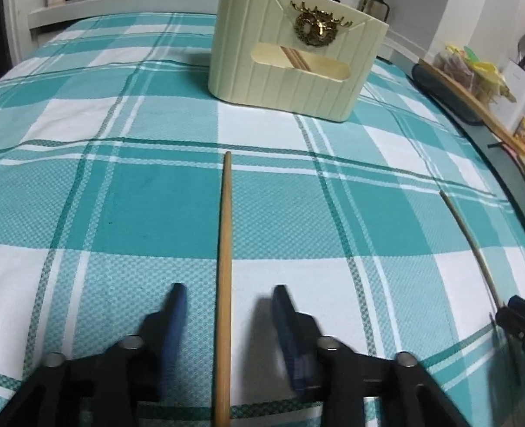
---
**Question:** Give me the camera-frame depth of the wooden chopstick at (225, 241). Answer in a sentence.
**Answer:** The picture puts the wooden chopstick at (225, 241) at a depth of 0.145 m.

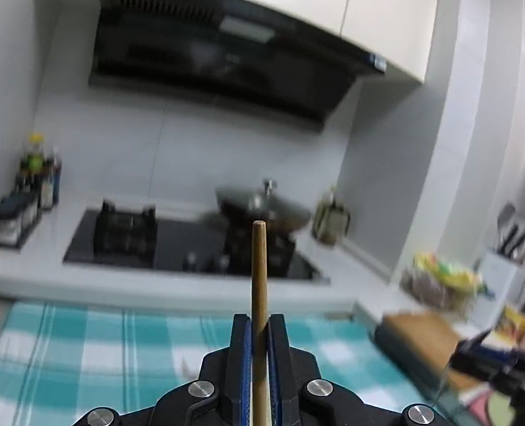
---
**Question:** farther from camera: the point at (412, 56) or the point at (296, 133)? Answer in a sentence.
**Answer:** Between the point at (412, 56) and the point at (296, 133), the object deeper in the scene is the point at (296, 133).

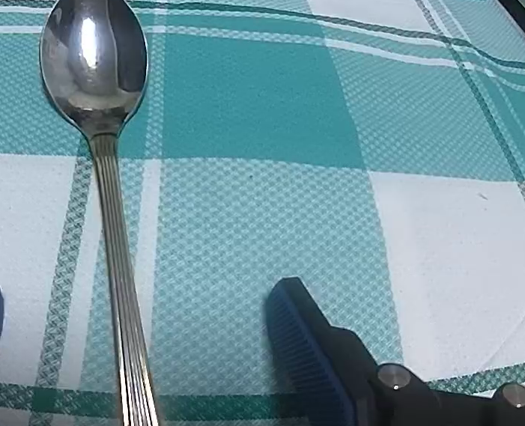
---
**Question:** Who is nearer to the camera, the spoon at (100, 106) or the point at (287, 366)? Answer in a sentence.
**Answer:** Of the spoon at (100, 106) and the point at (287, 366), the shallower in depth is the point at (287, 366).

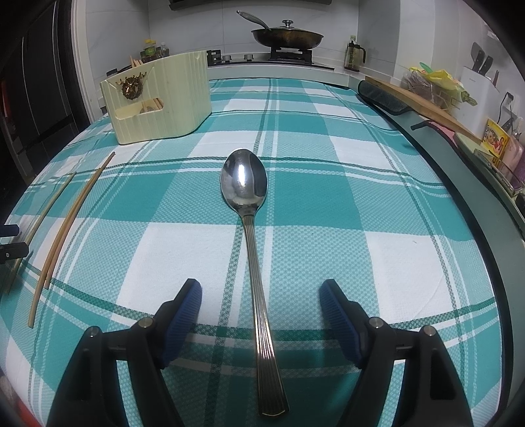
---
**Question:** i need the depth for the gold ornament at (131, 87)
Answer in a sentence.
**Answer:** Judging by eye, the gold ornament at (131, 87) is 0.184 m from the camera.

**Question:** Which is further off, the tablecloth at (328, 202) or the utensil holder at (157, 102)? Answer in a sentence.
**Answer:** Between the tablecloth at (328, 202) and the utensil holder at (157, 102), the greater distance from the camera belongs to the utensil holder.

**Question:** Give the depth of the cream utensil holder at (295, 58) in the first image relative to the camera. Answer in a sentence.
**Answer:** Judging by eye, the cream utensil holder at (295, 58) in the first image is 0.211 m from the camera.

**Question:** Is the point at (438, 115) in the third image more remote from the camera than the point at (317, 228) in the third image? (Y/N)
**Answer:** Y

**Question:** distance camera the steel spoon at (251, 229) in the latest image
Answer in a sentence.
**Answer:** In camera coordinates, the steel spoon at (251, 229) in the latest image has a depth of 0.146 m.

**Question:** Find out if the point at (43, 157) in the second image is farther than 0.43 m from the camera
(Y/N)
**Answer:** Y

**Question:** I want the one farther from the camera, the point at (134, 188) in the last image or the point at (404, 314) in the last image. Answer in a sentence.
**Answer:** Comparing the point at (404, 314) in the last image and the point at (134, 188) in the last image, the more distant object is the point at (134, 188) in the last image.

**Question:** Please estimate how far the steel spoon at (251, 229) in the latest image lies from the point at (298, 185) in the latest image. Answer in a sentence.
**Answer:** Measured in 3D, the distance from the steel spoon at (251, 229) in the latest image to the point at (298, 185) in the latest image is 0.067 m.

